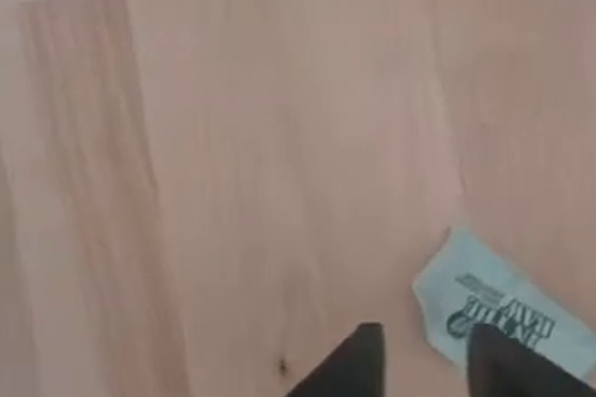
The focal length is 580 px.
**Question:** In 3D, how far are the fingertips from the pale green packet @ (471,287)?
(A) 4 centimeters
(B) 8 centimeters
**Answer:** (B) 8 centimeters

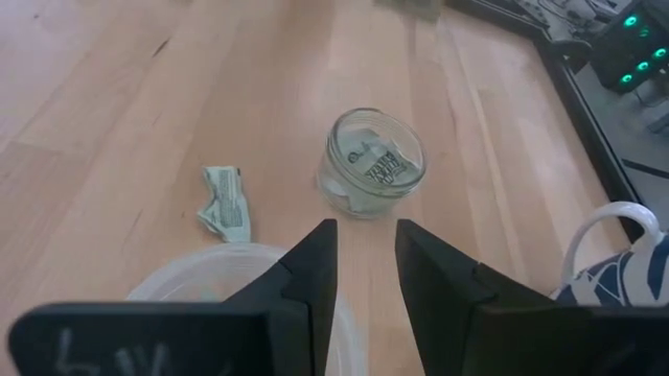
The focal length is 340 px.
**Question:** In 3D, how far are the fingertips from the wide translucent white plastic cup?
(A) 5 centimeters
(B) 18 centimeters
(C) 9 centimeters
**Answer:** (C) 9 centimeters

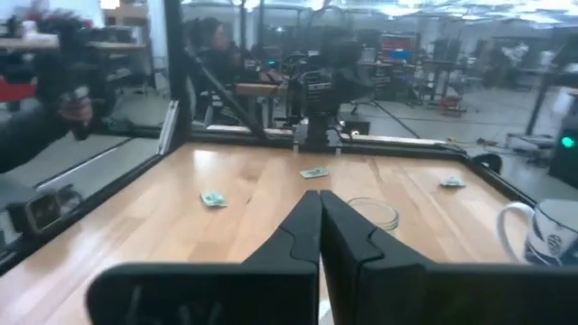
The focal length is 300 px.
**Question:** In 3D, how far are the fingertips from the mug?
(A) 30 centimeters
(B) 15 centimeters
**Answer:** (A) 30 centimeters

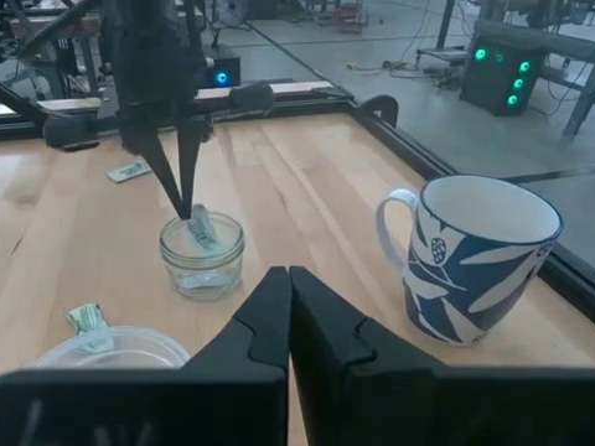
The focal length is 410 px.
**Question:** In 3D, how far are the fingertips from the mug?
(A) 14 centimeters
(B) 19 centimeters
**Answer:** (B) 19 centimeters

